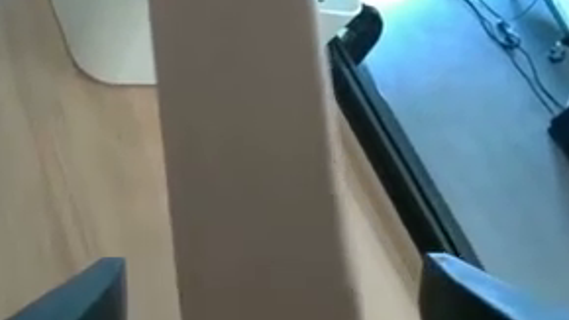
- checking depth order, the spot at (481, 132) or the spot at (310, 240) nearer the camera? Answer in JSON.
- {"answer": "spot at (310, 240)"}
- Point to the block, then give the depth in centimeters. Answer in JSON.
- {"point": [248, 154], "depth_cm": 11}
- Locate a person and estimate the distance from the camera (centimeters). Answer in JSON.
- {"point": null, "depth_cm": null}
